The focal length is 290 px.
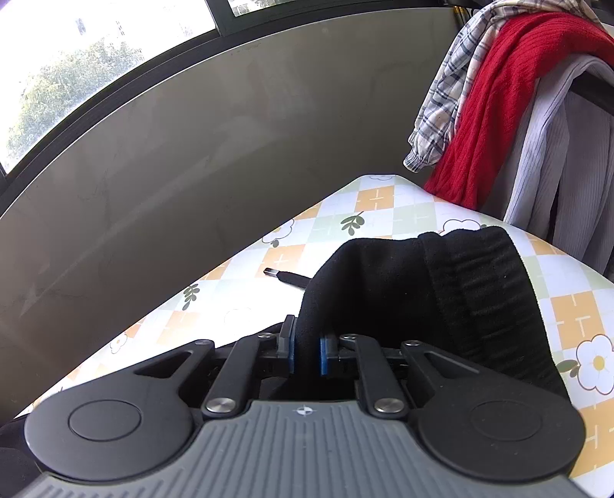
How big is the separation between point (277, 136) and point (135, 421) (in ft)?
1.849

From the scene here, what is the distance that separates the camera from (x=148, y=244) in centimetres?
52.6

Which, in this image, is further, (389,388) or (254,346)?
(254,346)

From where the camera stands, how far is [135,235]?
50.3cm

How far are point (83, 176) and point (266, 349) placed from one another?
1.740 ft

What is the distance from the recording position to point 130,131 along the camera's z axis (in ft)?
1.325

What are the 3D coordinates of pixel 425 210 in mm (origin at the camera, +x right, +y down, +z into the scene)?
(152, -60, 332)

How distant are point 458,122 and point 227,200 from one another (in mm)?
445

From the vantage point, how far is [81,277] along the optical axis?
481 mm

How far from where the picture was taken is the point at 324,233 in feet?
1.196

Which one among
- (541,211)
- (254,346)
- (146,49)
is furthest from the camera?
(146,49)

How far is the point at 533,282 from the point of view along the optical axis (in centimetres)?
20.5

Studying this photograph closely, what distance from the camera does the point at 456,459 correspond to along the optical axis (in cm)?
3.7

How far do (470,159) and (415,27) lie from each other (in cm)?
54.0

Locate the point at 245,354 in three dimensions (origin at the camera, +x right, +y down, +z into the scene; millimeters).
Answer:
(-18, 30, 83)

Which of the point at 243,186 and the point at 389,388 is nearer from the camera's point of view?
the point at 389,388

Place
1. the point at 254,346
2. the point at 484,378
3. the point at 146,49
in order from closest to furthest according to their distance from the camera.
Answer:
the point at 484,378 → the point at 254,346 → the point at 146,49

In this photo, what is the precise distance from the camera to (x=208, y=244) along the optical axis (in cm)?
58.8

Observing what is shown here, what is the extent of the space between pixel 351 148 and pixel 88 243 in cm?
61.5

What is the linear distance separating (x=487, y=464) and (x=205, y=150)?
559mm

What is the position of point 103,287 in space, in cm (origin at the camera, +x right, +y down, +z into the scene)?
(-44.6, 6.6, 51.7)

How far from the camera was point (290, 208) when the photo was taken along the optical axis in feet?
2.076
